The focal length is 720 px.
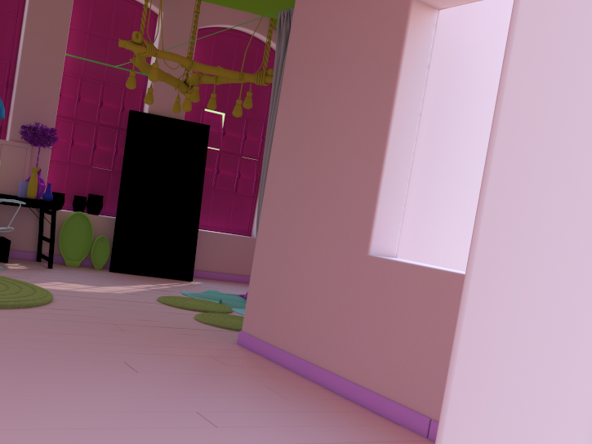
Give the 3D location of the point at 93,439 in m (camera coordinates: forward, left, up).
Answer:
(3.03, 0.87, -0.94)

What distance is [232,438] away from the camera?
3384 mm

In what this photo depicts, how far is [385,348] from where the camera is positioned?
440cm

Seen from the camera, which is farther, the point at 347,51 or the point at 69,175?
the point at 69,175

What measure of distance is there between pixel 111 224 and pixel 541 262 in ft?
30.5

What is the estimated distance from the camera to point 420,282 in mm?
4234

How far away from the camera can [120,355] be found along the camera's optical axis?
15.4ft

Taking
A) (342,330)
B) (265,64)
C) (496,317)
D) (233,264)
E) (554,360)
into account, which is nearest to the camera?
(554,360)

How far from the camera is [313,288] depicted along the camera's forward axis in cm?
510

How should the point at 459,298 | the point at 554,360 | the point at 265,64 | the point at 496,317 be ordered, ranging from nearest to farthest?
the point at 554,360 → the point at 496,317 → the point at 459,298 → the point at 265,64

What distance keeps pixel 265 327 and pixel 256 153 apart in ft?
19.5

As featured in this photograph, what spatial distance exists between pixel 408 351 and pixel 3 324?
2851 mm

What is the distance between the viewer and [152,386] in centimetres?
407

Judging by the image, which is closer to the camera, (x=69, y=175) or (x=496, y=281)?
(x=496, y=281)

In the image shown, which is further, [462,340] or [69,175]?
[69,175]

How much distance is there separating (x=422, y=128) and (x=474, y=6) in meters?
0.93

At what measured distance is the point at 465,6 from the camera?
501 centimetres

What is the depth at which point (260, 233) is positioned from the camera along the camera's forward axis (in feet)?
19.0

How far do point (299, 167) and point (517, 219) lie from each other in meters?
4.53

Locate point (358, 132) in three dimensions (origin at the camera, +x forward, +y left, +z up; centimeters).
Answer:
(492, -41, 60)

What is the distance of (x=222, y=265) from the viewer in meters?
10.8

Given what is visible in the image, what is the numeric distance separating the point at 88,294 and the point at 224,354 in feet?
7.92

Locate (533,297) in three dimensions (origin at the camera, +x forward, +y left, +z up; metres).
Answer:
(0.92, -0.29, -0.09)
